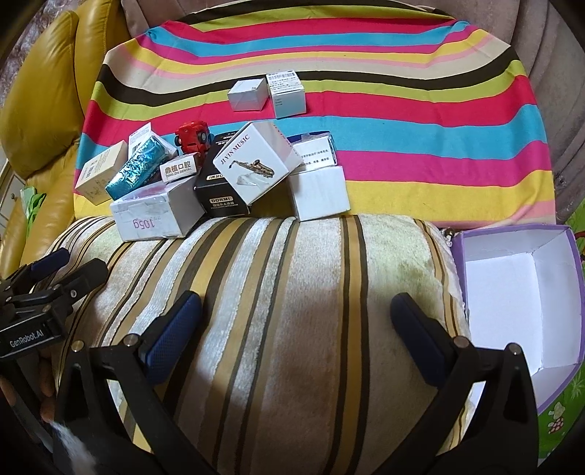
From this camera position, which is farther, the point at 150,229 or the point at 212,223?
the point at 212,223

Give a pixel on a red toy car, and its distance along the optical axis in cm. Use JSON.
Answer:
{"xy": [191, 136], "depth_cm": 21.1}

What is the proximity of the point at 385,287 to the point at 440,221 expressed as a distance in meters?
0.13

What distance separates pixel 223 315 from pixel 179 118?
34.4 centimetres

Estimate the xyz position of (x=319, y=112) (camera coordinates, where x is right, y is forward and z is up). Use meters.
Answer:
(0.031, 0.267, 0.151)

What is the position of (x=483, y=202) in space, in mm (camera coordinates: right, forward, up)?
(211, 188, 28)

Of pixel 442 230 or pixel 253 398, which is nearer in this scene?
pixel 253 398

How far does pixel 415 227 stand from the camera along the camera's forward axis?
156 mm

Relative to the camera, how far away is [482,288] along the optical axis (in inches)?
7.58

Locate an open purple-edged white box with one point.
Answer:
[519,288]

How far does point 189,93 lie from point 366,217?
0.40 metres

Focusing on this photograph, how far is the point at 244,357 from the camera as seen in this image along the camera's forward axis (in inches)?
3.15

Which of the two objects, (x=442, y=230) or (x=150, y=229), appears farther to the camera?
(x=442, y=230)

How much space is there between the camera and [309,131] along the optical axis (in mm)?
251

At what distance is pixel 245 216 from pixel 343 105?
20.7cm

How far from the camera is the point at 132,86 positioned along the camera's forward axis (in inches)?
12.63

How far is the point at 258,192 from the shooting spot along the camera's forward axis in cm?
14.4

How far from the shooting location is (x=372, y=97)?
0.28 metres

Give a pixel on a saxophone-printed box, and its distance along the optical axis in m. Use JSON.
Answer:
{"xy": [256, 160], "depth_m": 0.134}

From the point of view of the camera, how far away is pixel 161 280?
4.40 inches
